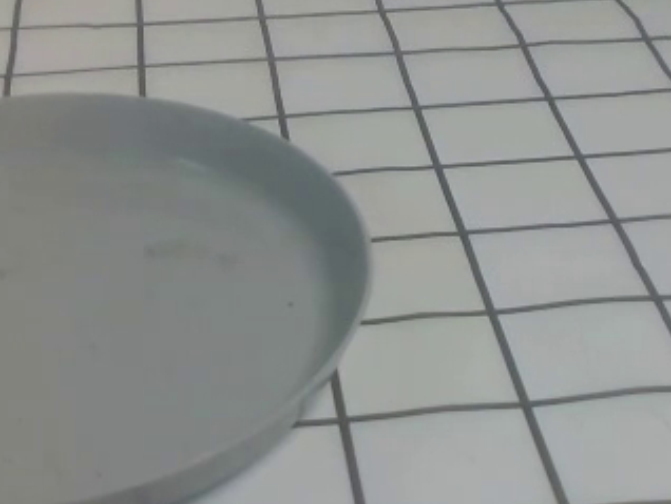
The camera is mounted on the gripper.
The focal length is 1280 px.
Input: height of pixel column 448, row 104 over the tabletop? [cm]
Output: 0.0cm
